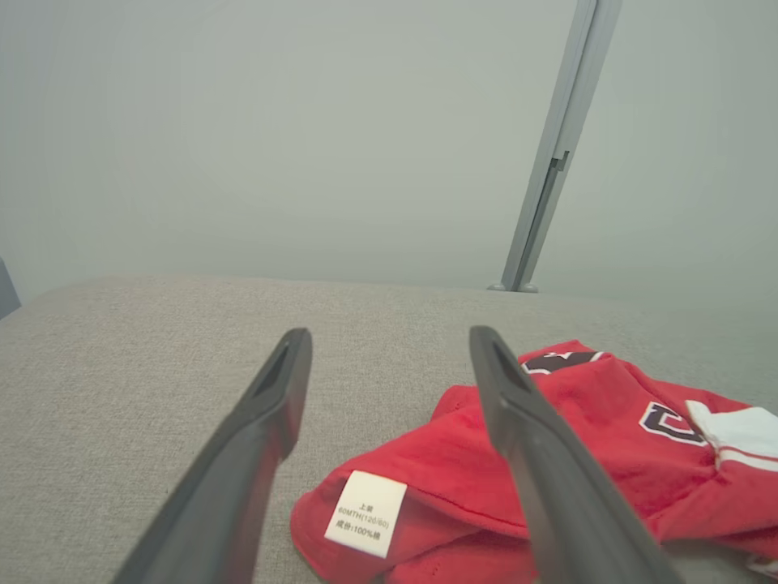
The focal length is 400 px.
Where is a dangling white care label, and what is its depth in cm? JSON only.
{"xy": [359, 530], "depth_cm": 16.2}
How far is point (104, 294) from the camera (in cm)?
41.0
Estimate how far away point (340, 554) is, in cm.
17.7
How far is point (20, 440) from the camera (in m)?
0.24
